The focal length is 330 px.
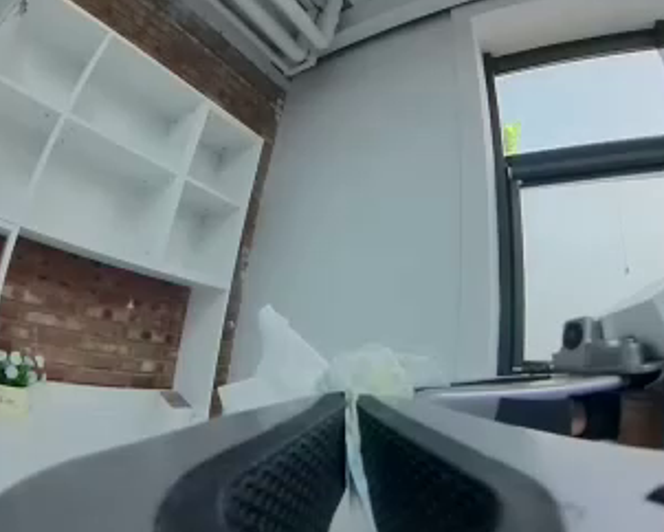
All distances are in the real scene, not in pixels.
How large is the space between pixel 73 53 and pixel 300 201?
3.637 ft

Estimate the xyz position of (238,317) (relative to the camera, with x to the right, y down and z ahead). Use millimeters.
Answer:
(-455, 256, 1597)

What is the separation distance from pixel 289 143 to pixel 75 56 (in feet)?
3.614

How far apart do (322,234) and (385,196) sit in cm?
32.3

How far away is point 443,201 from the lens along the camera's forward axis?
1.151 meters

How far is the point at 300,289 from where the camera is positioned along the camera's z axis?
1417 millimetres

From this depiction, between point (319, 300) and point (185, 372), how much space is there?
1.980ft

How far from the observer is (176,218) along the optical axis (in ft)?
4.221

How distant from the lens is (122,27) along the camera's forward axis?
1062mm

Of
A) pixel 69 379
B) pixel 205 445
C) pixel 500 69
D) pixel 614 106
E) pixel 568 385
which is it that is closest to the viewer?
pixel 205 445

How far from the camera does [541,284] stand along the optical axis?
115.1cm

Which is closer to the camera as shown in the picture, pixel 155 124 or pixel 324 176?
pixel 155 124

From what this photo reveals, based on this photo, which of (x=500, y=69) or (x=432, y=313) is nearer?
(x=432, y=313)

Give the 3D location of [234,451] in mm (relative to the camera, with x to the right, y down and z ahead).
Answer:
(-23, 43, 71)

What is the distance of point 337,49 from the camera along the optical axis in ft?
5.752

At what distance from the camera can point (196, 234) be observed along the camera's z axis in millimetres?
1356

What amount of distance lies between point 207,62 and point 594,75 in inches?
74.97

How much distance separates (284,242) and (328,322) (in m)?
0.459

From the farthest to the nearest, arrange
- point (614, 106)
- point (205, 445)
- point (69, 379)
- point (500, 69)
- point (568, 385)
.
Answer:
1. point (500, 69)
2. point (614, 106)
3. point (69, 379)
4. point (568, 385)
5. point (205, 445)

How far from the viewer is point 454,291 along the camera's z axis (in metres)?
1.051

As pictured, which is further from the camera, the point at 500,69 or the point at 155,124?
the point at 500,69

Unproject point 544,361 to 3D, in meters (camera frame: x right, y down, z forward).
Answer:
(0.772, 0.366, 1.079)

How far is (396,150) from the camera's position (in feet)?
4.326
